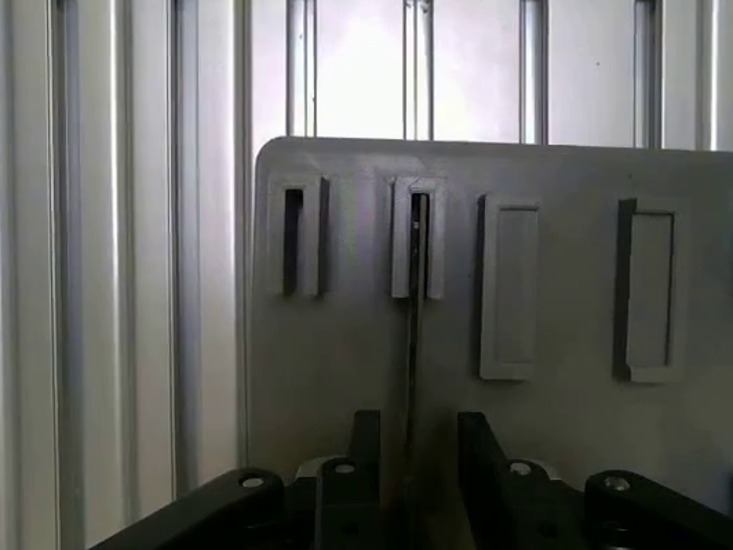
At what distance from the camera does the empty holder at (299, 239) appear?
about 158 millimetres

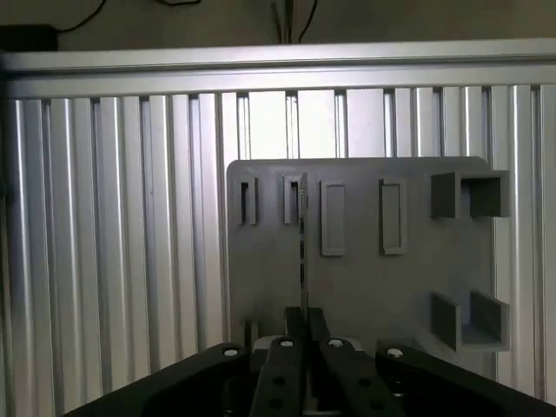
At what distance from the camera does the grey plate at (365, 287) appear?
about 270 millimetres

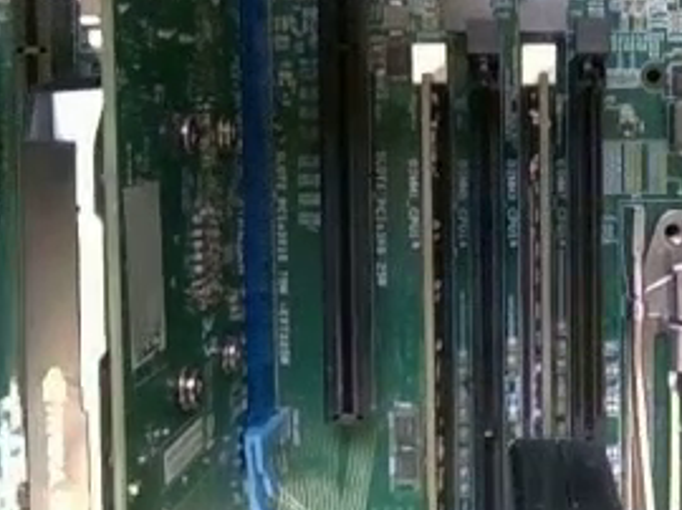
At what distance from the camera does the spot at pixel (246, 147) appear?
about 209 millimetres

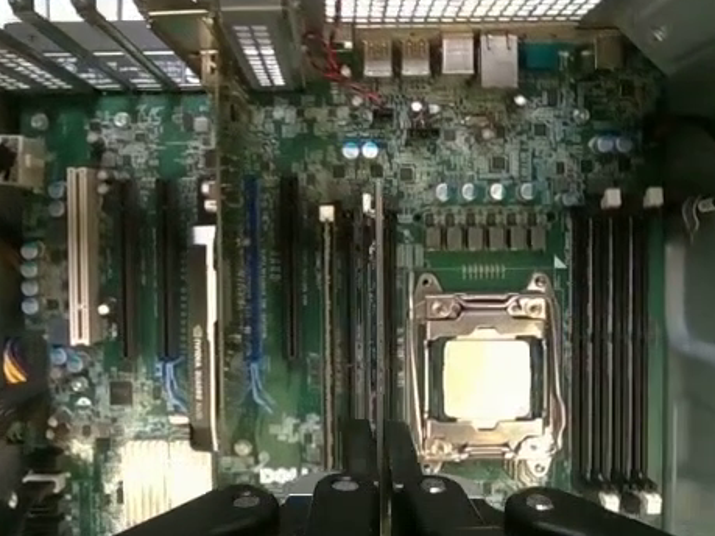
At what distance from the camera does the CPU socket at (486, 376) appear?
about 306 millimetres

